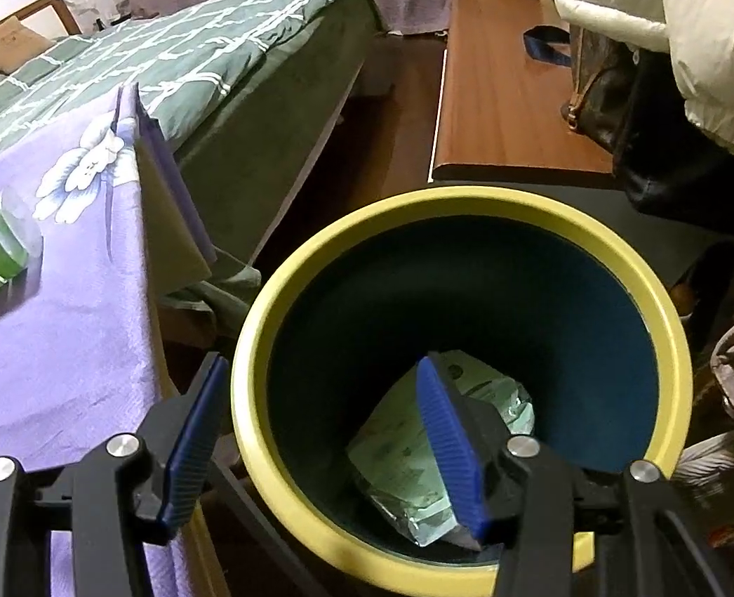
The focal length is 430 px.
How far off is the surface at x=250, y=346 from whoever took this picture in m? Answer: 0.212 metres
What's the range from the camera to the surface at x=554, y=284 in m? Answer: 0.267 metres
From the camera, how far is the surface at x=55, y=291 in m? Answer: 0.189 metres
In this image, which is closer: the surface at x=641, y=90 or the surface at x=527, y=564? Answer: the surface at x=527, y=564
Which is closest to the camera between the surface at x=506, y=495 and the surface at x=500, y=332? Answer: the surface at x=506, y=495
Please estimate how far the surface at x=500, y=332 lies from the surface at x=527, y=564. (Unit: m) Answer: 0.277 metres
